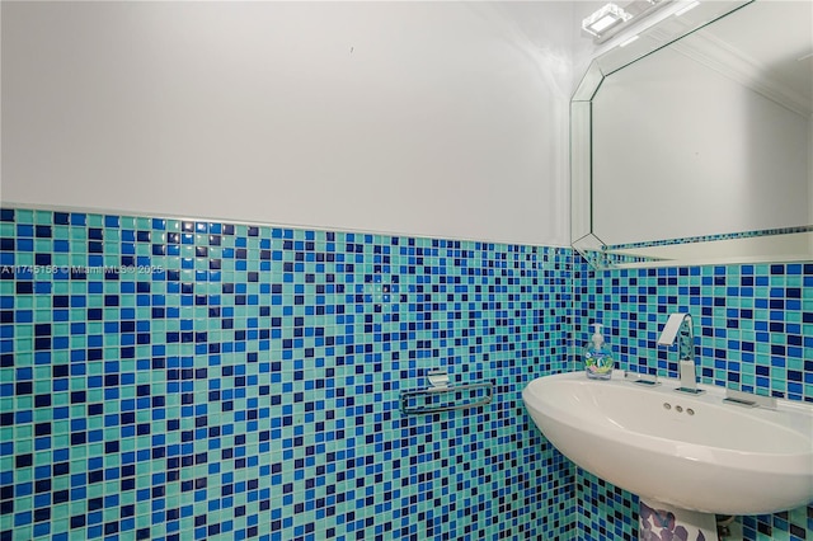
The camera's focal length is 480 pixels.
estimated depth of the chrome faucet at (685,349) (meters)	1.165
the spot at pixel (65,184) depth (meters)	0.868
farthest of the spot at pixel (332,175) and the soap dispenser at (598,356)	soap dispenser at (598,356)
